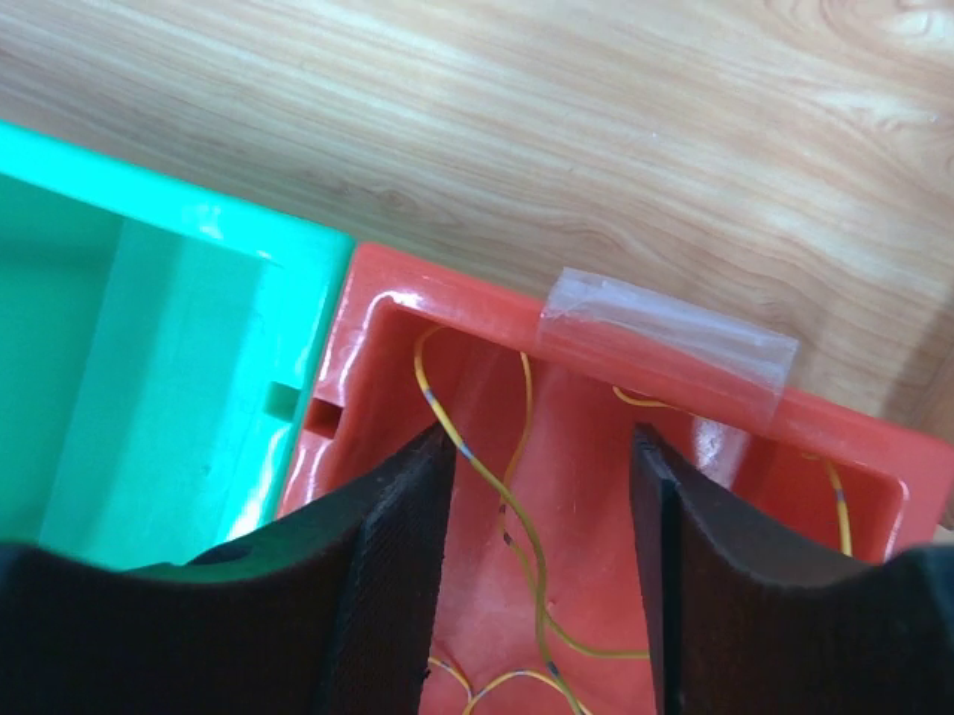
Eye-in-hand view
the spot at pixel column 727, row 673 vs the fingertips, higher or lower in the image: Lower.
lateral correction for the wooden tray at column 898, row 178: Right.
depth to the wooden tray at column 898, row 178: 18.5 cm.
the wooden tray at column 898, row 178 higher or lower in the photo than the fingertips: Higher.
